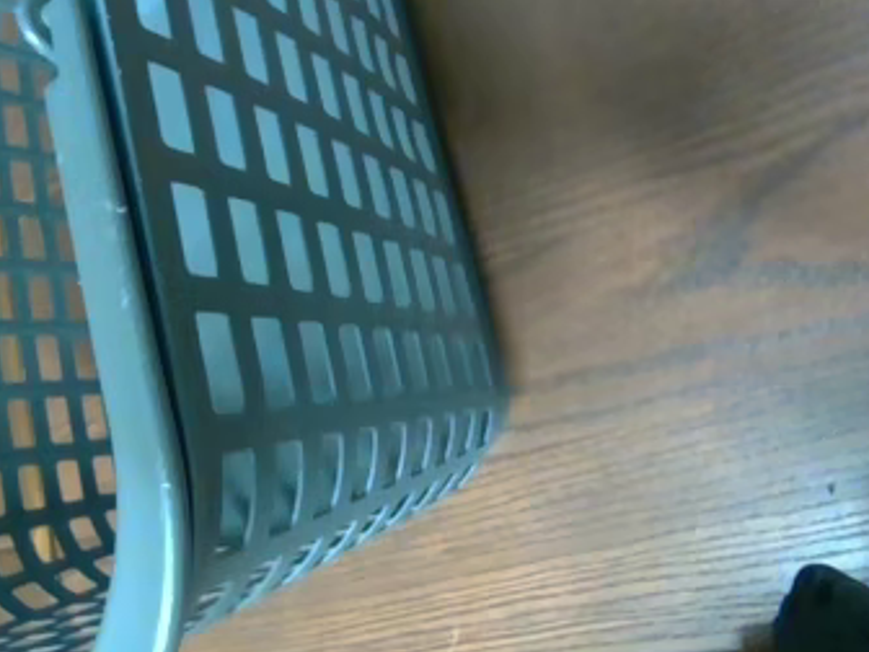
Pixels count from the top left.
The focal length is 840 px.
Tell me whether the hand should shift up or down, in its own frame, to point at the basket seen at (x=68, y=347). down
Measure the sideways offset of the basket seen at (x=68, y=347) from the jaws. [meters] 0.152 meters left
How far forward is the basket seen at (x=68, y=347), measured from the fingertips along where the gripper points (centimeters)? 30.2 centimeters
